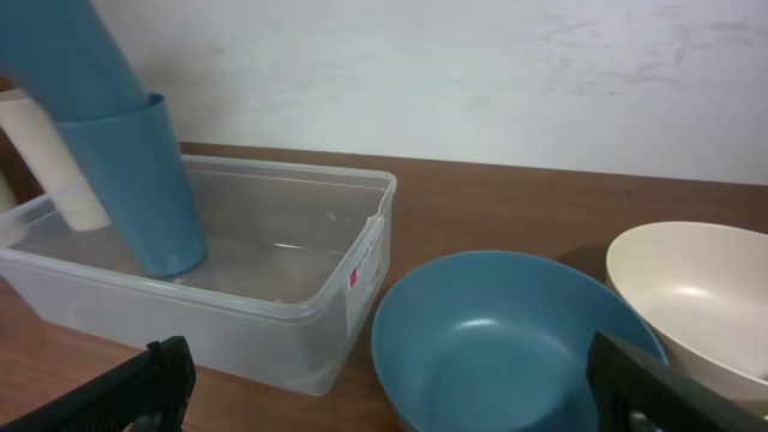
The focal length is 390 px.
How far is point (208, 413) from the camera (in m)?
0.271
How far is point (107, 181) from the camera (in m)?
0.338
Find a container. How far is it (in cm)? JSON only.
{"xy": [268, 306], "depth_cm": 22.6}
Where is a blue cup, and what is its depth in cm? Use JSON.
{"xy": [124, 145], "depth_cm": 32.2}
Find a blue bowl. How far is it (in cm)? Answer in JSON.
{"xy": [492, 317], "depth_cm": 31.2}
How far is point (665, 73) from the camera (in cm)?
48.2
